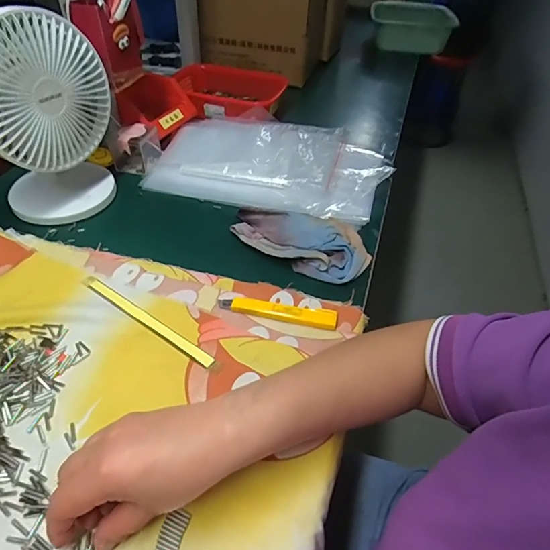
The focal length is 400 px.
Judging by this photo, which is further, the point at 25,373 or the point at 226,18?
the point at 226,18

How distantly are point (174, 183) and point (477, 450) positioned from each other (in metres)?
0.507

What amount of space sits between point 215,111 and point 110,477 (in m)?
0.634

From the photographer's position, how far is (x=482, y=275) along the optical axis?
75.22 inches

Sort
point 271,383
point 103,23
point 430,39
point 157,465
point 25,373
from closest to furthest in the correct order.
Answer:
1. point 157,465
2. point 271,383
3. point 25,373
4. point 103,23
5. point 430,39

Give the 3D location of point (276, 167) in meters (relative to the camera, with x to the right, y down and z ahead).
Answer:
(0.002, -0.159, 0.592)

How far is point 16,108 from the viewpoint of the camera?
0.424 m

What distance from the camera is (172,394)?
365mm

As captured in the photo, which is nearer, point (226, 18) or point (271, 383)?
point (271, 383)

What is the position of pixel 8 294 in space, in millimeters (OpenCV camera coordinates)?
(-288, 21, 432)

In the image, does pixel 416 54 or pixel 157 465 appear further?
pixel 416 54

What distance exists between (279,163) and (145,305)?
0.966 feet

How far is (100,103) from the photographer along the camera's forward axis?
516 mm

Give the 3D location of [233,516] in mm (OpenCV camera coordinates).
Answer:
(-31, 181, 300)

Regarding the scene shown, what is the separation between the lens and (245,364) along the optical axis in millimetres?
389

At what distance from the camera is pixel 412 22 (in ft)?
3.312

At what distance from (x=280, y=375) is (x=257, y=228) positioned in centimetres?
26.8

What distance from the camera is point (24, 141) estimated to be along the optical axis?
43.7 cm

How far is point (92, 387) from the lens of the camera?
14.46 inches

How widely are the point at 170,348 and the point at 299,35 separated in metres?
1.008

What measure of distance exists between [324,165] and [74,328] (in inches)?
15.80

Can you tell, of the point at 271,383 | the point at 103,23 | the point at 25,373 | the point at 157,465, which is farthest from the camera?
the point at 103,23

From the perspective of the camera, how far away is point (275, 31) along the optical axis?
111.3 centimetres
